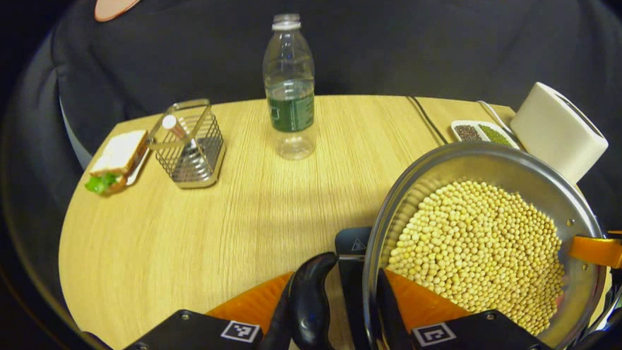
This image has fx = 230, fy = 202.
How much distance separates the camera from the surface at column 214, row 218? It's 26.8 centimeters away.
What's the distance to the surface at column 205, row 303 from the camera position? 18.9 centimeters from the camera.
What's the distance from my viewpoint to the surface at column 513, row 224? Maybe 15.8 centimeters.
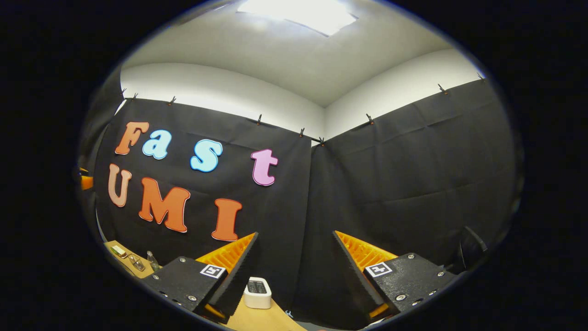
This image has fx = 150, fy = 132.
How much distance separates the camera from the surface at column 194, row 174? It's 75.9 centimeters away.
What's the distance to the surface at column 386, row 216 from the camera position? 62.4 centimeters from the camera.
What's the distance from my viewpoint to the surface at column 195, row 195? Maybe 72.6 centimeters.
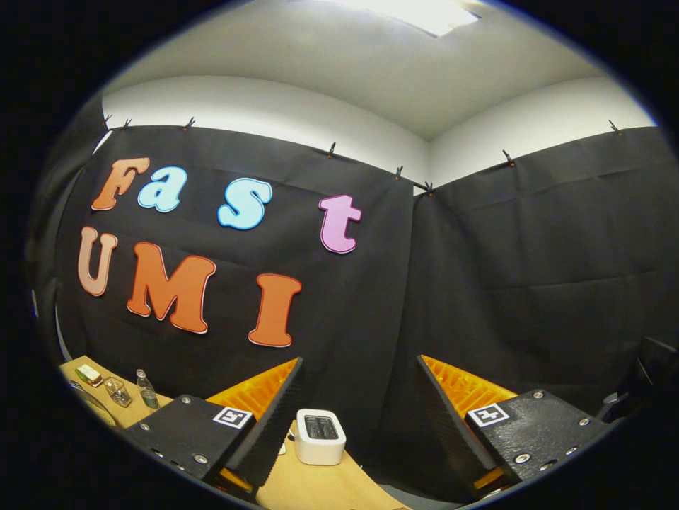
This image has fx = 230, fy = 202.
How much distance separates the camera from the surface at column 181, row 265? It's 70.4 centimeters away.
What's the distance to the surface at column 379, row 139 from the camera position? 212.7 centimeters from the camera.
What's the distance from my viewpoint to the surface at column 315, row 429? Maybe 44.4 centimeters.
